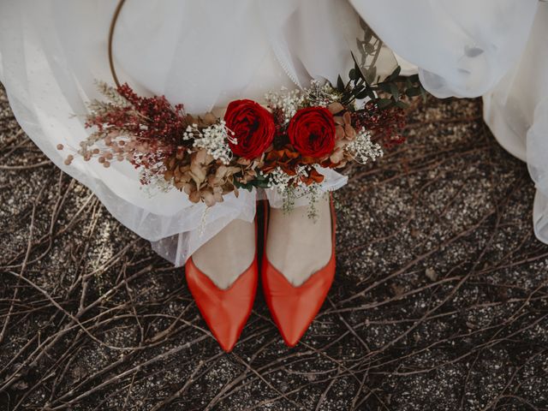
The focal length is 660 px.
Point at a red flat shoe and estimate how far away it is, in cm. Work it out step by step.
Location: (295, 298)
Edge pixels: (285, 342), (331, 197)
Span in the image = sqrt((331 - 285)**2 + (342 - 197)**2) = 152 px
Actual span ~ 20.3 cm
Depth = focal length * actual span / span in the image = 660 * 20.3 / 152 = 88.1 cm
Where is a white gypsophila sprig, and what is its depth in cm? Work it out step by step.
Location: (294, 188)
Edge pixels: (271, 171), (317, 211)
Span in the image = sqrt((317 - 271)**2 + (211 - 171)**2) = 61 px
Actual span ~ 7.0 cm
Depth = focal length * actual span / span in the image = 660 * 7.0 / 61 = 75.7 cm
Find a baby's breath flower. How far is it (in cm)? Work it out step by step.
Location: (212, 140)
Edge pixels: (187, 127), (231, 150)
Span in the image = sqrt((231 - 187)**2 + (150 - 127)**2) = 50 px
Actual span ~ 5.1 cm
Depth = focal length * actual span / span in the image = 660 * 5.1 / 50 = 67.3 cm
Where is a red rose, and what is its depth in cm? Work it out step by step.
Location: (249, 128)
Edge pixels: (241, 100), (257, 157)
Span in the image = sqrt((257 - 241)**2 + (157 - 100)**2) = 59 px
Actual span ~ 5.9 cm
Depth = focal length * actual span / span in the image = 660 * 5.9 / 59 = 66.0 cm
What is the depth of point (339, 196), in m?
0.956
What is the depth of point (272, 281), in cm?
88.3
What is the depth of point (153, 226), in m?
0.821
